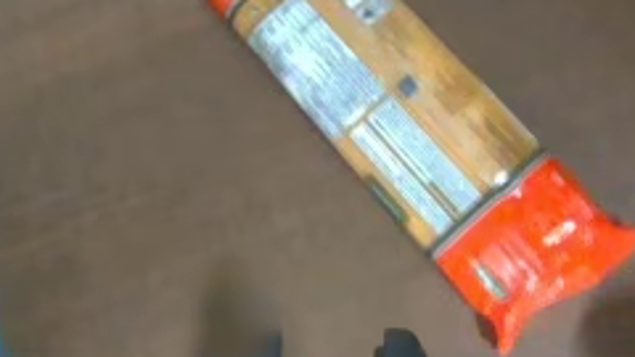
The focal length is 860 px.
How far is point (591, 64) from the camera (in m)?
0.516
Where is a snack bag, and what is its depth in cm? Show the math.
Pixel: (490, 204)
Edges: (341, 152), (454, 57)
Size in the image = √((454 - 341)² + (152 - 57)²) = 148 px
Physical size ≈ 8.5 cm
Distance from the camera = focal length · physical size / size in the image = 860 · 8.5 / 148 = 49.4 cm
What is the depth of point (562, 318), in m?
0.474
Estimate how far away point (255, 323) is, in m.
0.481
